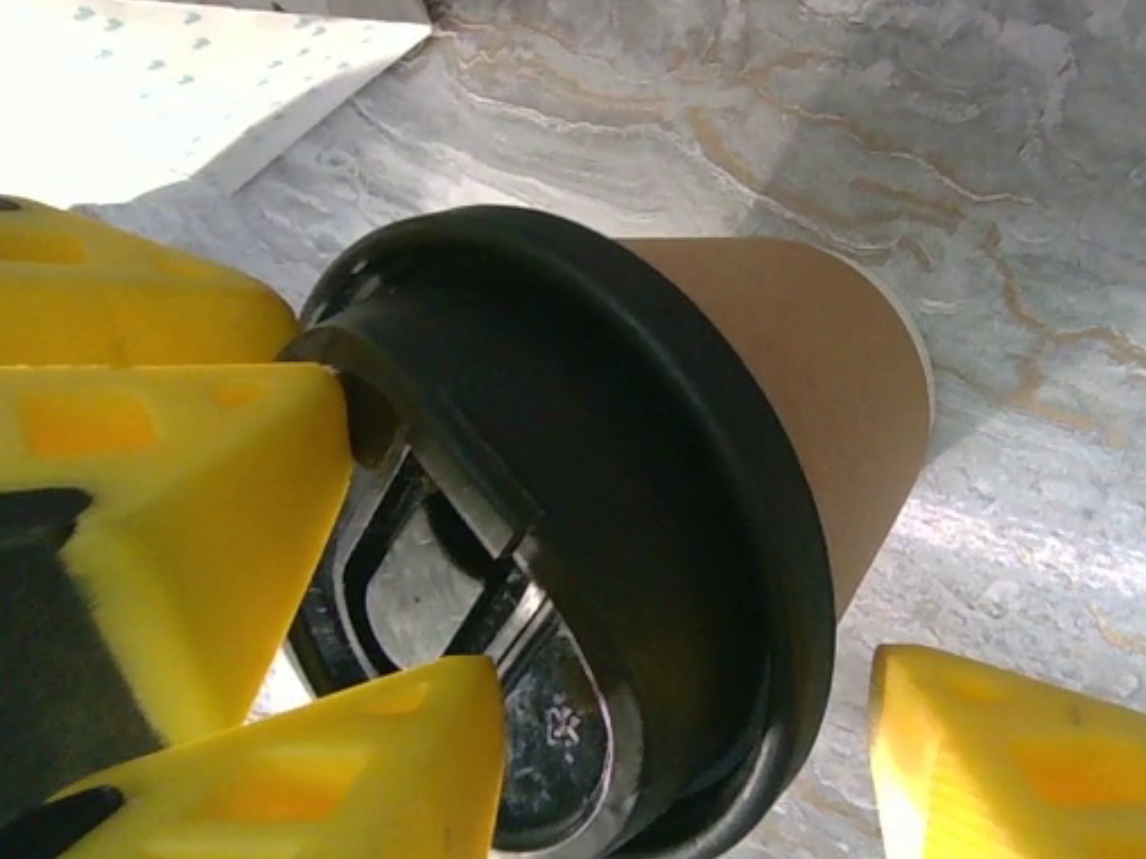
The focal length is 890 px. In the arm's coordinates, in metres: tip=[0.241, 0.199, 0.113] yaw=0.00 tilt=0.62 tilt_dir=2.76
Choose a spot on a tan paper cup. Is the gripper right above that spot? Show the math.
Tan paper cup: at (817, 328)
Spot straight below the gripper: (686, 692)
Gap right in the image ≈ -0.006 m (measured parallel to the ground, though from here the point appears right of the landing spot)
Gap up in the image ≈ 0.031 m
Image right, in the arm's axes = (cos(yaw), sin(yaw)) = (cos(0.00), sin(0.00)) = (1.000, 0.000)
Image up, in the arm's axes = (-sin(yaw), cos(yaw)) = (0.000, 1.000)
Move = gap right * image right + gap up * image up = -0.006 * (1.000, 0.000) + 0.031 * (0.000, 1.000) = (-0.006, 0.031) m
Target = tip + move = (0.241, 0.199) + (-0.006, 0.031) = (0.235, 0.230) m
Distance to move = sqrt((-0.006)^2 + 0.031^2) = 0.032 m
Lined up (within 0.02 m)? 0.032 >= 0.02, so no
